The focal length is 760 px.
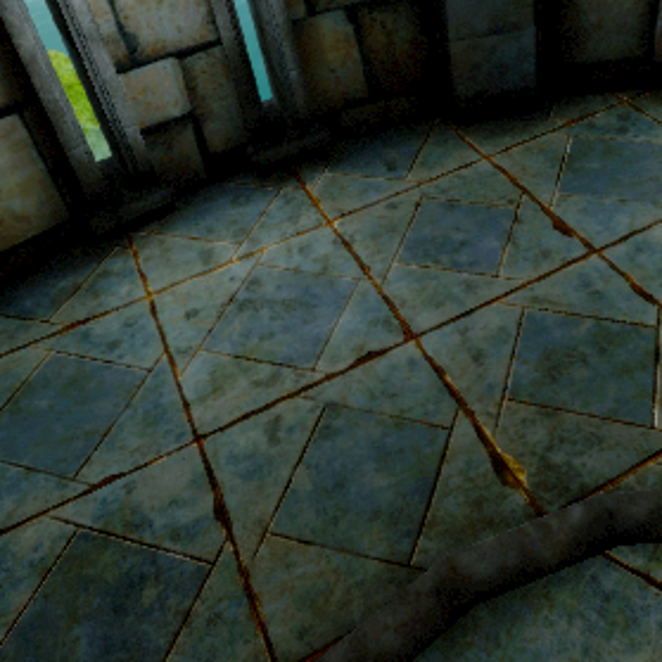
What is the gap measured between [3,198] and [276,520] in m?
2.13

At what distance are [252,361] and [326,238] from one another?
803mm

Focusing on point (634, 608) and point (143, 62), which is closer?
point (634, 608)

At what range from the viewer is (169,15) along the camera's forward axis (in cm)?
358

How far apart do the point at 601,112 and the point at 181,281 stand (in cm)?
248

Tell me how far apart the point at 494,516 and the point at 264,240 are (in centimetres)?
185

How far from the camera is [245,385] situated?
322cm

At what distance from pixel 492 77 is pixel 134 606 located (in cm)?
303

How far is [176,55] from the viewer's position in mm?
3724

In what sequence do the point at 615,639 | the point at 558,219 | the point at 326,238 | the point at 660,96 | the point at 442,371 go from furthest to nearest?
the point at 660,96 → the point at 326,238 → the point at 558,219 → the point at 442,371 → the point at 615,639

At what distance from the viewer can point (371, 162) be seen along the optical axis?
415 cm

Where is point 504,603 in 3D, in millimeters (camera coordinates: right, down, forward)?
(533, 797, 2424)

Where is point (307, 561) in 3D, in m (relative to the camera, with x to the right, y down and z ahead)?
(-0.06, 0.72, 2.66)

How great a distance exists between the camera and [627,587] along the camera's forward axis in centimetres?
237

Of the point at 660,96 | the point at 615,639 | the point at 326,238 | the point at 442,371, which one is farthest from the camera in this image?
the point at 660,96

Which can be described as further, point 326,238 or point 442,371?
point 326,238

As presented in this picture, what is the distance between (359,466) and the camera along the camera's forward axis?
285cm

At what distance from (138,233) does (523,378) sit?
2205mm

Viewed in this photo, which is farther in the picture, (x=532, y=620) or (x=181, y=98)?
(x=181, y=98)

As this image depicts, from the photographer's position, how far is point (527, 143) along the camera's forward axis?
13.1 ft

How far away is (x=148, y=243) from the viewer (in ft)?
13.2

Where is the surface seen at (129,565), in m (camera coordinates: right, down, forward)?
(-0.66, 0.75, 2.79)

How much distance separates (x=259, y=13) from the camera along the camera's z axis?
3.87m
